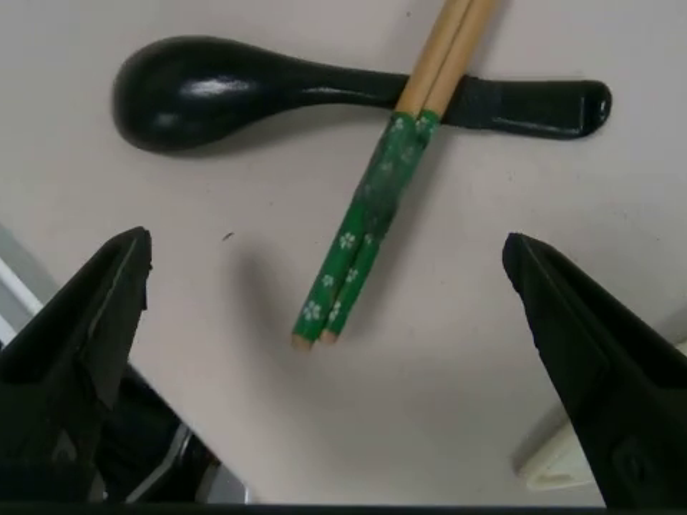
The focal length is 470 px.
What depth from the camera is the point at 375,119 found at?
175 mm

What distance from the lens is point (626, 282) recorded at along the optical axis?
0.578 feet

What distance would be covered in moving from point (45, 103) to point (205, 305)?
103 millimetres

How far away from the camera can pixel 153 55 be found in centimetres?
15.0

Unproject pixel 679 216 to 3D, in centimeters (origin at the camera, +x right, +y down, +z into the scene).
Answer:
(11.9, -1.5, 17.8)

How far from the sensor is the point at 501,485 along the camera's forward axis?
17.0 cm

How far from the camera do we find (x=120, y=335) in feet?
0.315

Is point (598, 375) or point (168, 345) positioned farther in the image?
point (168, 345)

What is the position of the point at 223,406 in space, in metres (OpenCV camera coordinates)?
(-0.044, 0.055, 0.168)

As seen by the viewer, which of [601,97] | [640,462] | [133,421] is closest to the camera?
[640,462]

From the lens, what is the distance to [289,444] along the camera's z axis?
6.62 inches

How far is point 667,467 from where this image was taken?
2.89 inches

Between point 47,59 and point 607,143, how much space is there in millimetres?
216

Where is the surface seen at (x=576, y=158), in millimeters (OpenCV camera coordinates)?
(84, -36, 178)

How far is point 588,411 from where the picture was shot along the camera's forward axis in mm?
93

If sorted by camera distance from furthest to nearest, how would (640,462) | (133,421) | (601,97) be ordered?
(133,421)
(601,97)
(640,462)

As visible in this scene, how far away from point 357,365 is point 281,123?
9.4cm

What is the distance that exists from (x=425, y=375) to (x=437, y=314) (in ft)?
0.074

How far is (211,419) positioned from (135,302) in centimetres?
7.8

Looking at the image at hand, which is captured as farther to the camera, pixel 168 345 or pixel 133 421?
pixel 133 421

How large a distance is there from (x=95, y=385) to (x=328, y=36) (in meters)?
0.150

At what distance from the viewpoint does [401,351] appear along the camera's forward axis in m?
0.171

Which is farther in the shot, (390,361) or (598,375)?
(390,361)
